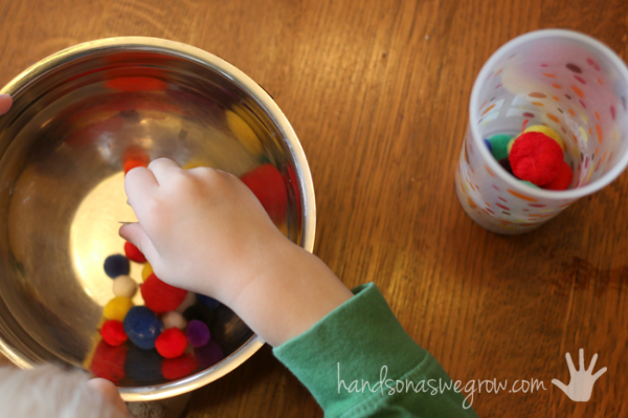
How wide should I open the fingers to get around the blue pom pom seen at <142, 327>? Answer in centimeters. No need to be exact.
2 centimeters

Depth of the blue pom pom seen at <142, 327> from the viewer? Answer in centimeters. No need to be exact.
27 centimeters

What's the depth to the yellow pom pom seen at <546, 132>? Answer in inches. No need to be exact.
10 inches

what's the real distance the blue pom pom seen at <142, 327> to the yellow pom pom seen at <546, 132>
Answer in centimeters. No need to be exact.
20 centimeters

